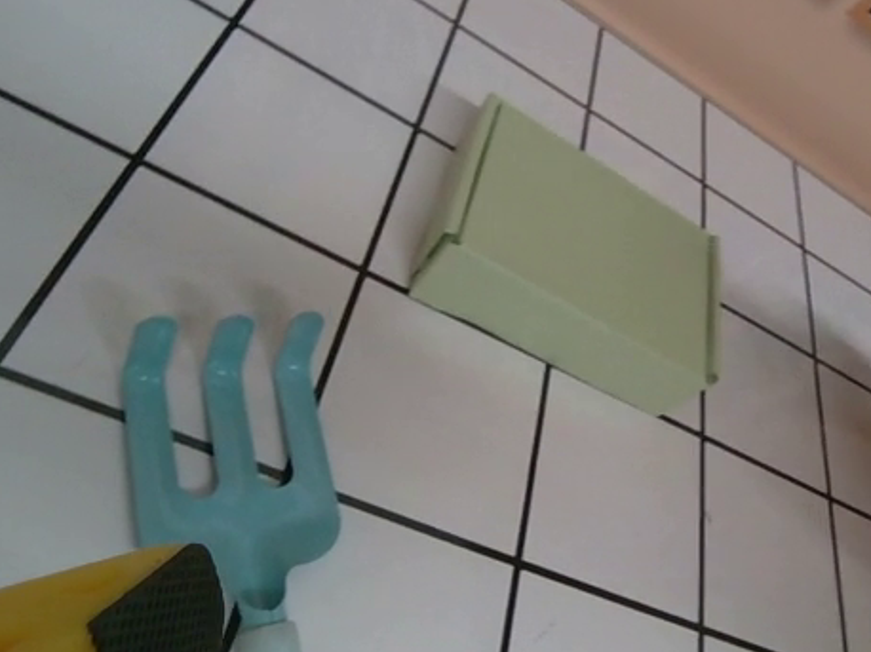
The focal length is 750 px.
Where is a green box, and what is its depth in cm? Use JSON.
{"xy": [548, 251], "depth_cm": 34.4}
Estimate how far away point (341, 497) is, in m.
0.279
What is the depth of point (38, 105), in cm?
28.5
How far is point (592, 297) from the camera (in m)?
0.346
